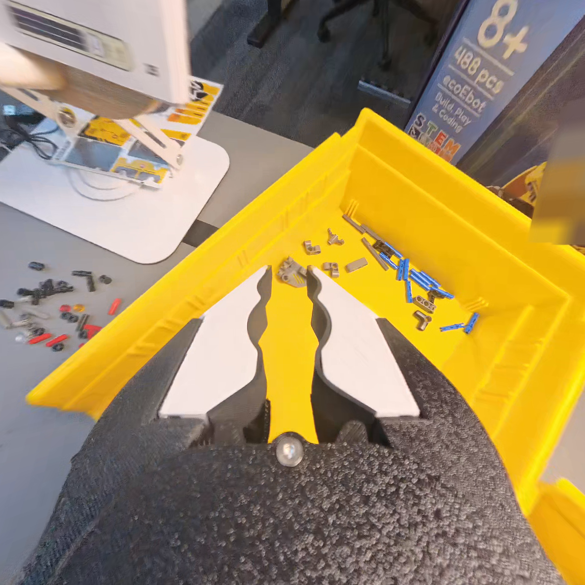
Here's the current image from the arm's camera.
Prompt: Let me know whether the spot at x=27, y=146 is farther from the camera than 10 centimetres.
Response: Yep.

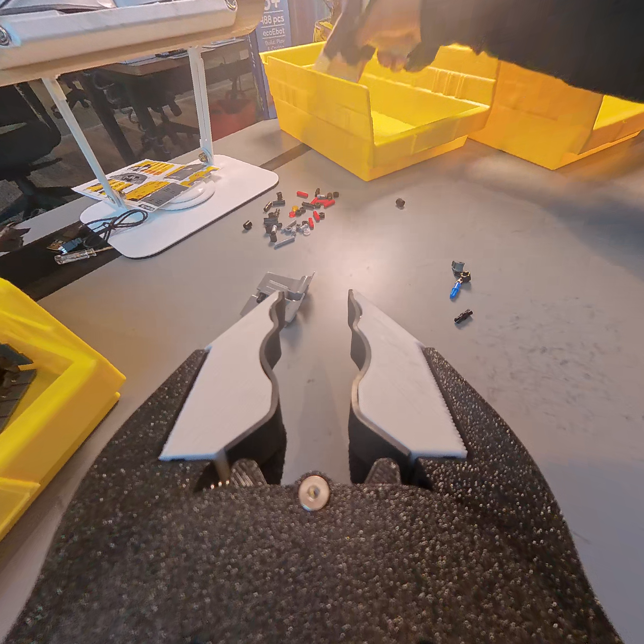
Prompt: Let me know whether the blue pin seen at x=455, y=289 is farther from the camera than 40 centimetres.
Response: Nope.

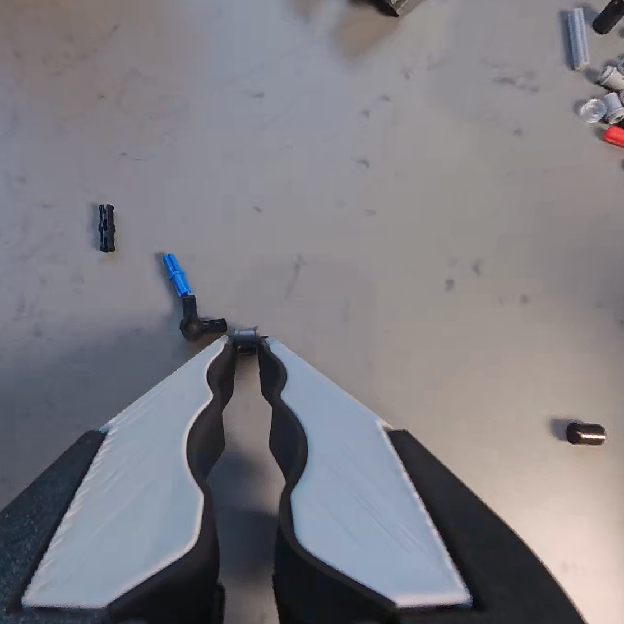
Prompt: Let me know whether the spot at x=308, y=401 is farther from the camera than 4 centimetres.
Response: Yep.

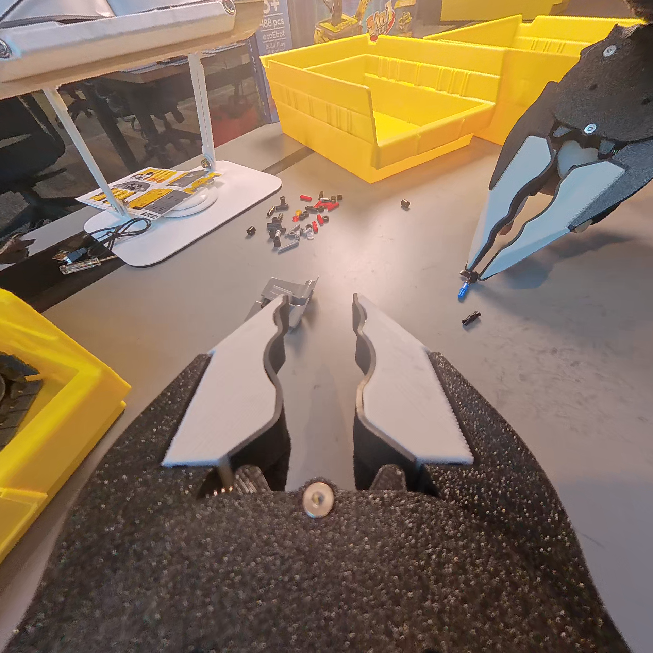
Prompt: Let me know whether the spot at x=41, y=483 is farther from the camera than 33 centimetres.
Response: Nope.

